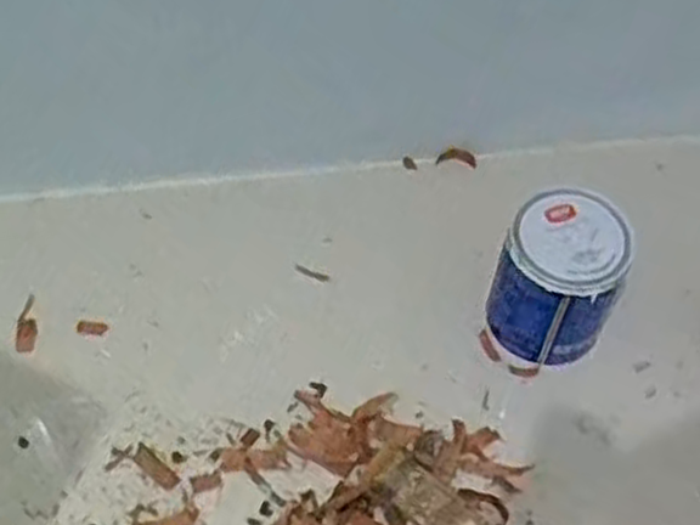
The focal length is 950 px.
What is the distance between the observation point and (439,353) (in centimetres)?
88.9

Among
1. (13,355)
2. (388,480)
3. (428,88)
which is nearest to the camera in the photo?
(388,480)

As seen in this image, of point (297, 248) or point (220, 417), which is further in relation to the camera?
point (297, 248)

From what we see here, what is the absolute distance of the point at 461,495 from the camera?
791 millimetres

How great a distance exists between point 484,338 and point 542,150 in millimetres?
268

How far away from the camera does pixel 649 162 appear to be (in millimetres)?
1057

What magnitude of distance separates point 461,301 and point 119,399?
1.110 ft

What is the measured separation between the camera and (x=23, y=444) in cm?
82.1

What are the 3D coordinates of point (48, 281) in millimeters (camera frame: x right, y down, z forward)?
(-291, 18, 901)

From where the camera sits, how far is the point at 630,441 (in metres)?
0.853

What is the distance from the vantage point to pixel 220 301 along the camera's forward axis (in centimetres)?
90.7

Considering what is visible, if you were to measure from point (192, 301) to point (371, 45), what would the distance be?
1.044ft

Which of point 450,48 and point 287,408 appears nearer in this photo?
point 287,408

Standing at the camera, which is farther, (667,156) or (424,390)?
(667,156)

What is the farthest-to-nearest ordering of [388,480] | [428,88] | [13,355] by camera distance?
[428,88] > [13,355] > [388,480]

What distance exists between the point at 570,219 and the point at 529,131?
27.2 centimetres

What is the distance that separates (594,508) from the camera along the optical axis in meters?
0.815

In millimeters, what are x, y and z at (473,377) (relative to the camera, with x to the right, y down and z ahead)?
(114, 106, 885)

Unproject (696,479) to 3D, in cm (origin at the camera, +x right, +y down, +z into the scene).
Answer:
(29.9, 18.7, 83.5)

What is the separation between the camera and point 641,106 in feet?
3.286

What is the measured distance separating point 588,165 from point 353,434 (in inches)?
16.35

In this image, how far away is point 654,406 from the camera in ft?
2.870

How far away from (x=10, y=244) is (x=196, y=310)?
19.2 centimetres
